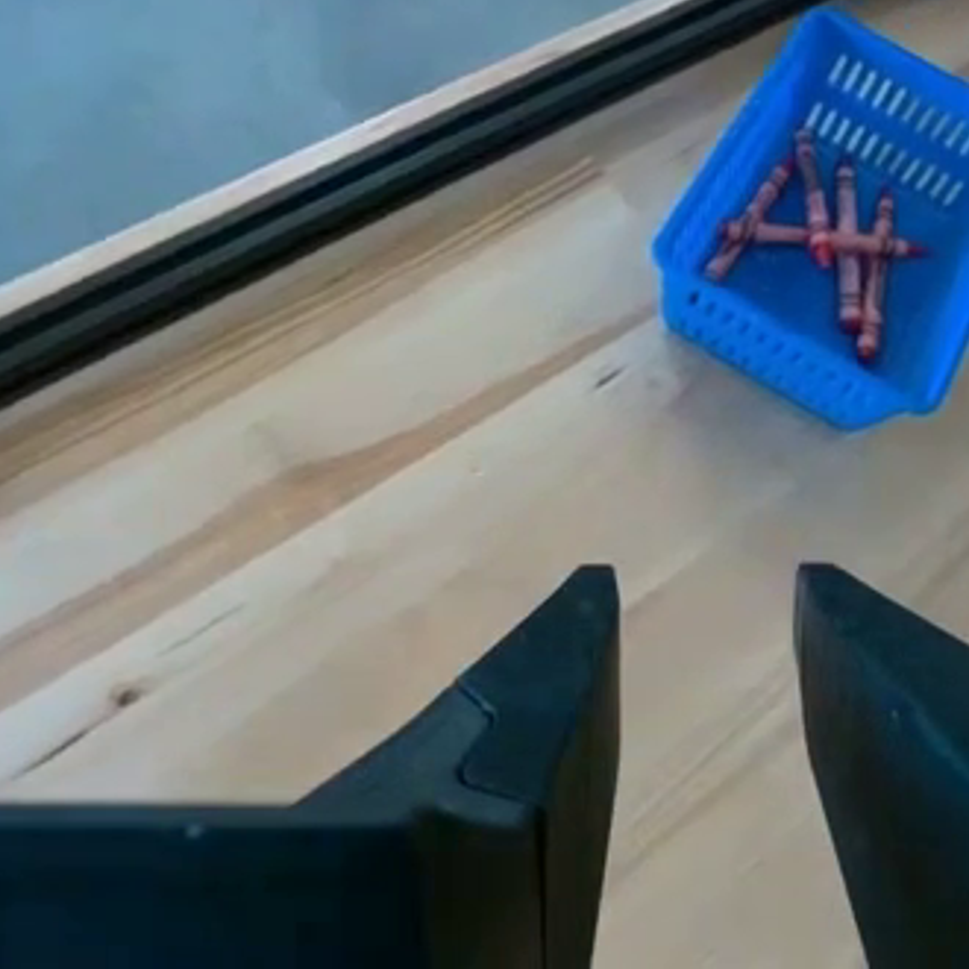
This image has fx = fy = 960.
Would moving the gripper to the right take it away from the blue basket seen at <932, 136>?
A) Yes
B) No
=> B) No
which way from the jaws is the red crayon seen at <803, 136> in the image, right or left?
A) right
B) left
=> A) right
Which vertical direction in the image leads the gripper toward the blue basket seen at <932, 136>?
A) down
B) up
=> B) up
